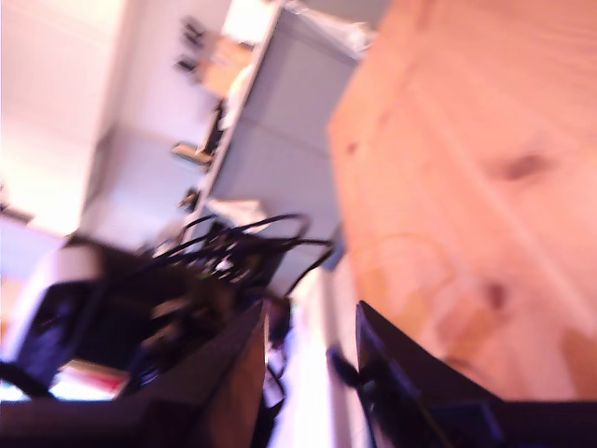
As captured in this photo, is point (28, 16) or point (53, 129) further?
point (53, 129)

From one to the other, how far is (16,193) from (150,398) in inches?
111.52

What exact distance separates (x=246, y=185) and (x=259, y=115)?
0.382m

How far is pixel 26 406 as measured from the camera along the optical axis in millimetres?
56

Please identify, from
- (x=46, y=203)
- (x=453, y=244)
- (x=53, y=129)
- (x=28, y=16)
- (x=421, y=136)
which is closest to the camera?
(x=453, y=244)

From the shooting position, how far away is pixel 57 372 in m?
0.214

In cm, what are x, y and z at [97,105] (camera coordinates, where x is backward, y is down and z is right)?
(-212.1, -60.2, -103.6)

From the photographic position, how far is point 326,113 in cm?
196.4

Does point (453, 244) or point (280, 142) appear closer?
point (453, 244)

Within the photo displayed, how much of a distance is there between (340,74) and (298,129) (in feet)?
1.033

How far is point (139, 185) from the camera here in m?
2.566

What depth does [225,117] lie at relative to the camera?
2152 mm

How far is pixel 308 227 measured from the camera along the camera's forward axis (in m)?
2.324

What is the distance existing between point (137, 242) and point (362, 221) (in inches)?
102.17

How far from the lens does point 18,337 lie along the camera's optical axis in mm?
197

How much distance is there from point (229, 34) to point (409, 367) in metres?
2.222

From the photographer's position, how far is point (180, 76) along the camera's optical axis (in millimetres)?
2235

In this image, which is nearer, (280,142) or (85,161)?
(280,142)

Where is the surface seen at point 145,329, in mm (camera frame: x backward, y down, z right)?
(-237, 57, -89)

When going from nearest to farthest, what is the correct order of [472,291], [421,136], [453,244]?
[472,291] → [453,244] → [421,136]

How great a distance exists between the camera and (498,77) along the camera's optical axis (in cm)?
32.7

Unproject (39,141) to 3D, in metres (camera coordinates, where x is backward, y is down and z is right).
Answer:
(-2.223, -0.446, -1.390)

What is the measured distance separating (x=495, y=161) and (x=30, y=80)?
2.385 metres
